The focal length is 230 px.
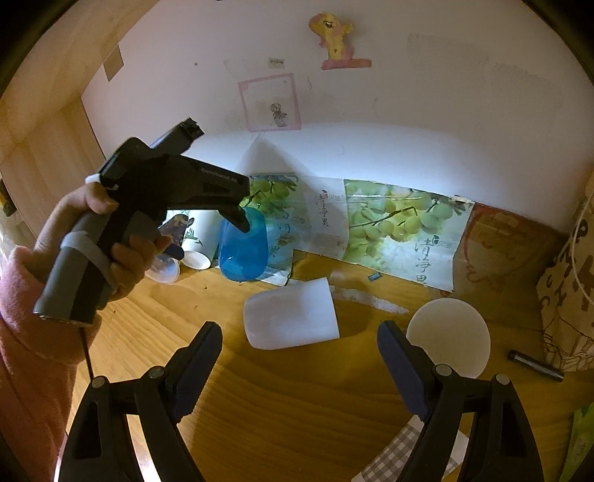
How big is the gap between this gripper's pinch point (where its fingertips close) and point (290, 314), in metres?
0.084

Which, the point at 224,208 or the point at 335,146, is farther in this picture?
the point at 335,146

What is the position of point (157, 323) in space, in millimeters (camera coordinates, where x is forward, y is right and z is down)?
(288, -215, 93)

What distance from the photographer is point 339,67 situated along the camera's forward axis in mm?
157

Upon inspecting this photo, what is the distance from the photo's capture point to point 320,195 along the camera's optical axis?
288mm

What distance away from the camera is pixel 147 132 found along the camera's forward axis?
0.304m

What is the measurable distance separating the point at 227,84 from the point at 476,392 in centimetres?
34.1

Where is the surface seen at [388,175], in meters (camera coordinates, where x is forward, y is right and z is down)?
(0.228, 0.097, -0.095)

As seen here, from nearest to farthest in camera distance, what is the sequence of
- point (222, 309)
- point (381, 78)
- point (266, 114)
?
point (381, 78)
point (266, 114)
point (222, 309)

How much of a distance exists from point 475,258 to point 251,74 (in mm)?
359

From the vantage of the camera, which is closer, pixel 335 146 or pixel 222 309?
pixel 335 146

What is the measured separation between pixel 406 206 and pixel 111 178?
0.936 feet

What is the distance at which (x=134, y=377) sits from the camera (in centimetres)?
22.9

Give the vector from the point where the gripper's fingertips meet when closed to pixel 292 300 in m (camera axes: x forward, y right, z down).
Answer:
(0.088, -0.009, 0.001)

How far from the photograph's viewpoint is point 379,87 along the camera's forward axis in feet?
0.522

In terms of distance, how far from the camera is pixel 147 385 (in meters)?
0.060

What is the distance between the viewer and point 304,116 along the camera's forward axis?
0.701 ft

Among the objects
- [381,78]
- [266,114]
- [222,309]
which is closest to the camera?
[381,78]

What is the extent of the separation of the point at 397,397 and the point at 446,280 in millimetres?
156

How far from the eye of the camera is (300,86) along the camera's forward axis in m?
0.187

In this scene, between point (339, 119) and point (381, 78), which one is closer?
point (381, 78)

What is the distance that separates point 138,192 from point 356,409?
0.852ft

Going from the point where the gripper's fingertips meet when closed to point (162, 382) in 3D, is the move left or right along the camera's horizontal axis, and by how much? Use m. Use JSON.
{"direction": "left", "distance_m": 0.052}

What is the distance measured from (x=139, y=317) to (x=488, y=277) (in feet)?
1.734

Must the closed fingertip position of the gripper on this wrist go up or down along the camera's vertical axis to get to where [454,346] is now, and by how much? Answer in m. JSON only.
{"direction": "down", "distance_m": 0.026}

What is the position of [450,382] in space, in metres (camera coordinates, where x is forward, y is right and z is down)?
(0.063, 0.056, 0.045)

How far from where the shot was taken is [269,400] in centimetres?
20.2
